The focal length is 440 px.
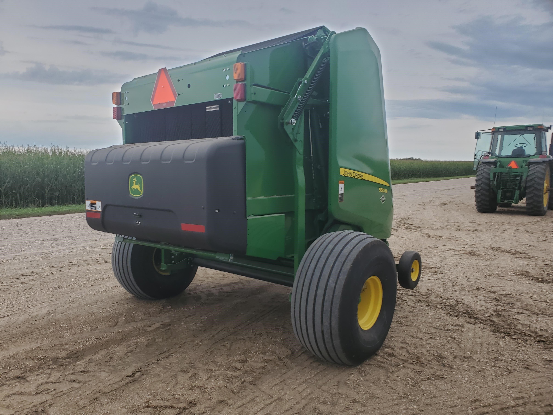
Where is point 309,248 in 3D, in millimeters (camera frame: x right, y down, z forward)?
(236, 287, 3094)

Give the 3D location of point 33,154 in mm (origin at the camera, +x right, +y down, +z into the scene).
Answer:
(-7829, -1705, 14055)

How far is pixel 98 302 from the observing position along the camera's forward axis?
174 inches

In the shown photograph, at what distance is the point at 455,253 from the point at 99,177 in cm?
547

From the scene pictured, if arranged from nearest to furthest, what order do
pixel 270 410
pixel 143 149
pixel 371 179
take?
pixel 270 410 < pixel 143 149 < pixel 371 179

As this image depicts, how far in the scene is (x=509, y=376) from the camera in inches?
116

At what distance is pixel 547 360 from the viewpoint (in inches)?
125

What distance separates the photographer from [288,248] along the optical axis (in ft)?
11.2

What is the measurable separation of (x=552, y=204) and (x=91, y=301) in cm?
1237

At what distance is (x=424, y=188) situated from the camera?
19.3 metres

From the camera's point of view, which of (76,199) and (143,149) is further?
(76,199)

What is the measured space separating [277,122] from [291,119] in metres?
0.13

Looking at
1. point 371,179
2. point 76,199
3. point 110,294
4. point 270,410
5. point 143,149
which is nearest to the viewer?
point 270,410

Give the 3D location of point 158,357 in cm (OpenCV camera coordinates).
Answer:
(-85, 109, 317)

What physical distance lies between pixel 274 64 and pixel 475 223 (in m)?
8.12

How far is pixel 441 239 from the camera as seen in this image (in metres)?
8.02

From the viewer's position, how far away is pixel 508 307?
4.33m

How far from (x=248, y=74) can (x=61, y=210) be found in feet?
30.3

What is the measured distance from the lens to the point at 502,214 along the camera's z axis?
11.5m

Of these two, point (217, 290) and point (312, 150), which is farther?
point (217, 290)

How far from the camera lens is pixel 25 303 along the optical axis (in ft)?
14.1

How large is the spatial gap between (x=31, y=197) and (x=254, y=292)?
1024cm

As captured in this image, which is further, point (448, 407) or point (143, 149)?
point (143, 149)
